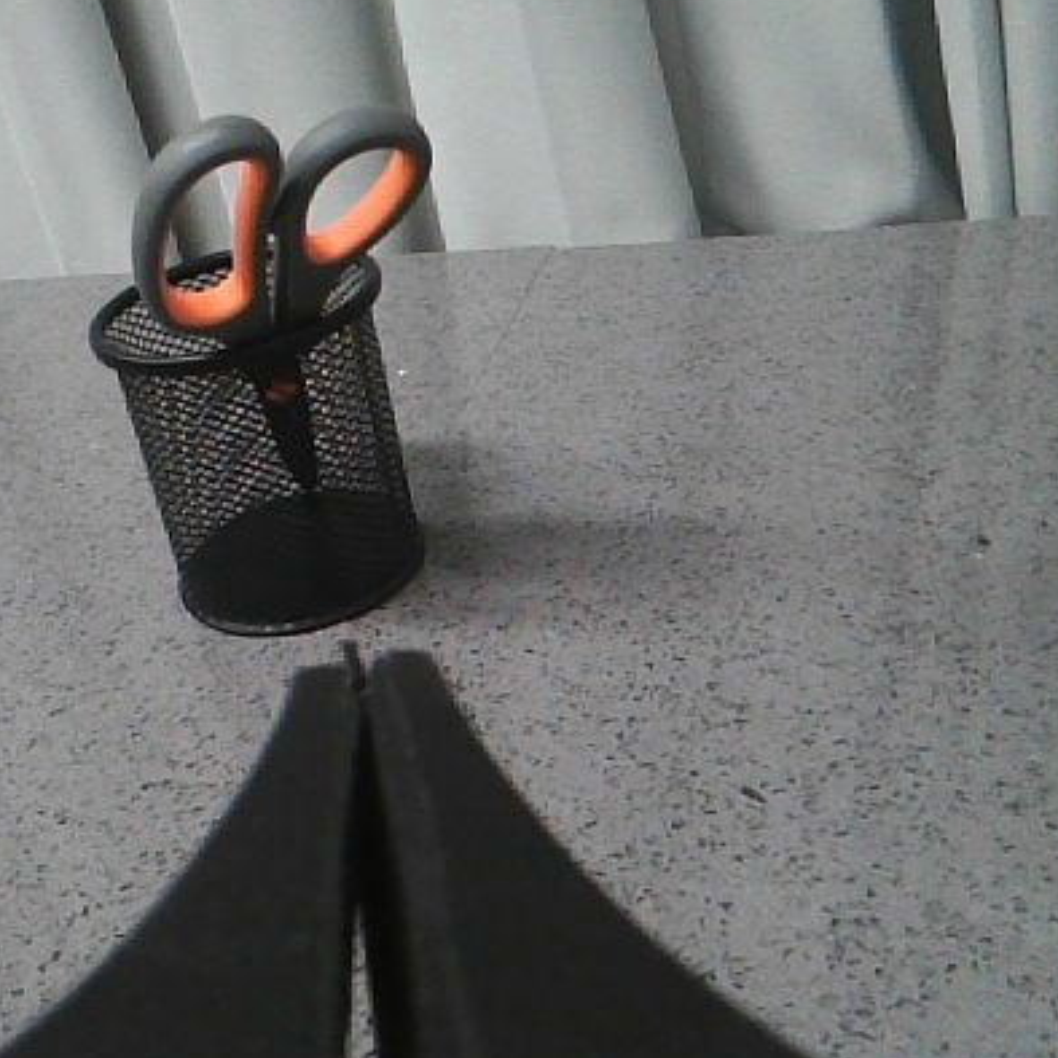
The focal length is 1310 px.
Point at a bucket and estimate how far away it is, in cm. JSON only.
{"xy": [267, 471], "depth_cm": 38.0}
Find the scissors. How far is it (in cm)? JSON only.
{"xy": [277, 216], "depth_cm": 32.3}
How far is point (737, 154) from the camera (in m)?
0.65
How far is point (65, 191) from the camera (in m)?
0.73
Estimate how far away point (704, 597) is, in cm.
37.8
